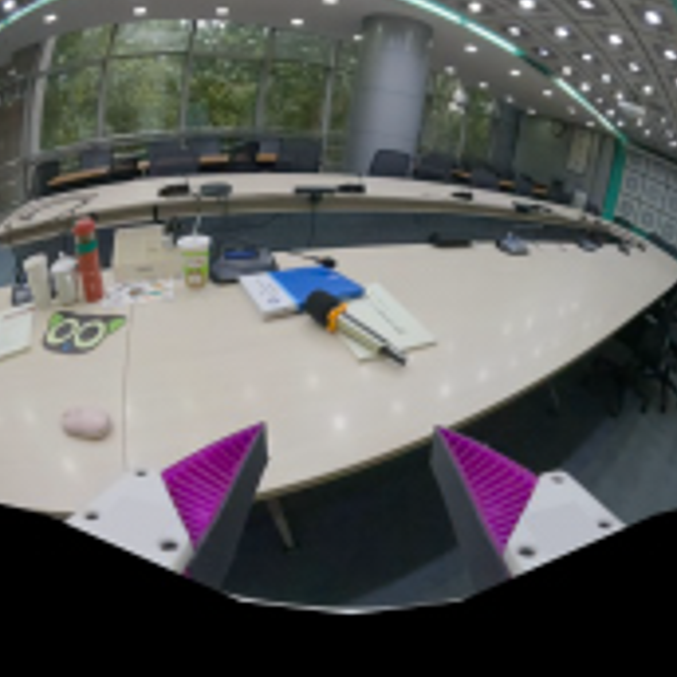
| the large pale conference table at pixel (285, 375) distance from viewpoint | 65 cm |
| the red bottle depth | 68 cm |
